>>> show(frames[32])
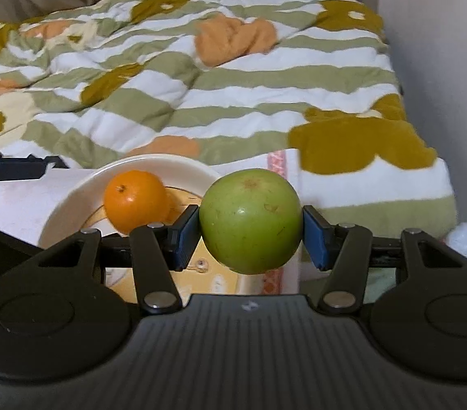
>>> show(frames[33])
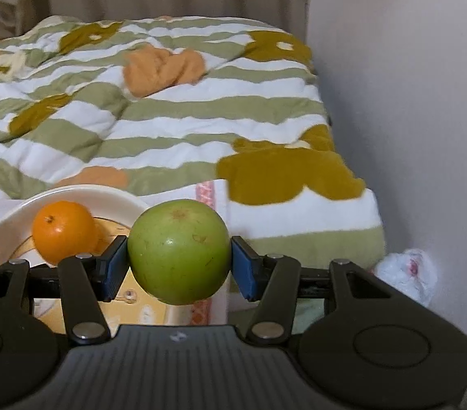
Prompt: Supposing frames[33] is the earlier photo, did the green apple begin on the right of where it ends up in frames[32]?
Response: no

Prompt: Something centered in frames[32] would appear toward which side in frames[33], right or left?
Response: left

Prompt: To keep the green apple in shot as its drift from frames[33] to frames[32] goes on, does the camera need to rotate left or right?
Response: right

